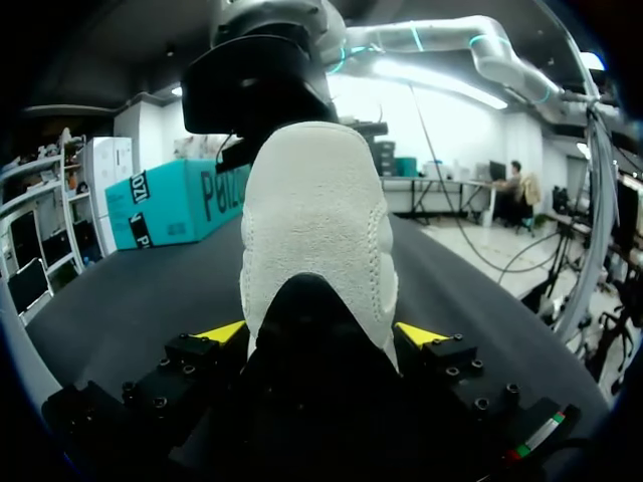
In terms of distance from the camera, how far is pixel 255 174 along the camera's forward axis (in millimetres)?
91

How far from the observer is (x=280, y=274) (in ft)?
0.28

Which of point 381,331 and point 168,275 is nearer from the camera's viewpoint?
point 381,331

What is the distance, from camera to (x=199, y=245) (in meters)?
0.34

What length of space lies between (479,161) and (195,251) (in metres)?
4.35

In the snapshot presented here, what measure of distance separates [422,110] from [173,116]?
4.15m

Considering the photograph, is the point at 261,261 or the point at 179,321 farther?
the point at 179,321

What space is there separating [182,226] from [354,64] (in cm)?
340.2

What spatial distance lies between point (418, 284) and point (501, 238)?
10.895 ft

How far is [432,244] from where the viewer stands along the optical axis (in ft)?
0.92

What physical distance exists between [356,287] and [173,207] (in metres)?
0.38

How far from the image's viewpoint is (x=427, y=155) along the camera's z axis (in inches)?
111.50

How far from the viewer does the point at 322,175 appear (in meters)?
0.09

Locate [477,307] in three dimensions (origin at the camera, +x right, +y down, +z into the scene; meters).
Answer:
(0.132, 0.052, 0.140)

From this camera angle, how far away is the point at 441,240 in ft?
7.74

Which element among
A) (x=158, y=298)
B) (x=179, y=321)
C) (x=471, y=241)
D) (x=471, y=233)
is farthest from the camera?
(x=471, y=233)

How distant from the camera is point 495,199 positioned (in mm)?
2799

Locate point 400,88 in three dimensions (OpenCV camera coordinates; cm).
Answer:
(122.1, -246.6, 248.2)

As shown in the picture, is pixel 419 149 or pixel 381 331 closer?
pixel 381 331

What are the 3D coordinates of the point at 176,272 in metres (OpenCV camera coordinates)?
(-0.196, 0.035, 0.235)

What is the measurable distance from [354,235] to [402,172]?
3.00 meters

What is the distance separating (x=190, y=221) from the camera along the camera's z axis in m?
0.33

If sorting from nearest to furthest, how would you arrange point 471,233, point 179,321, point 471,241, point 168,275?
point 179,321, point 168,275, point 471,241, point 471,233
